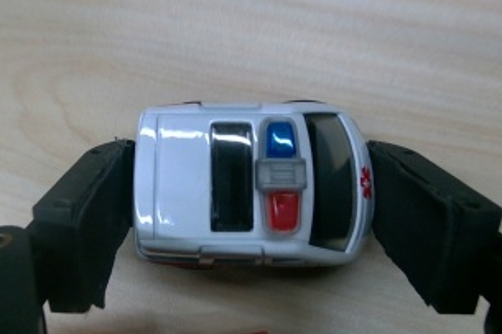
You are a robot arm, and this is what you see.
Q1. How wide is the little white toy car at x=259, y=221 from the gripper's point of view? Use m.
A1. About 0.031 m across.

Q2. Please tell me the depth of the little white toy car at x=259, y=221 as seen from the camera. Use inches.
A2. Roughly 2.6 in.

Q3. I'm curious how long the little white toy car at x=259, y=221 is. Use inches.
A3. 1.9 in, roughly.

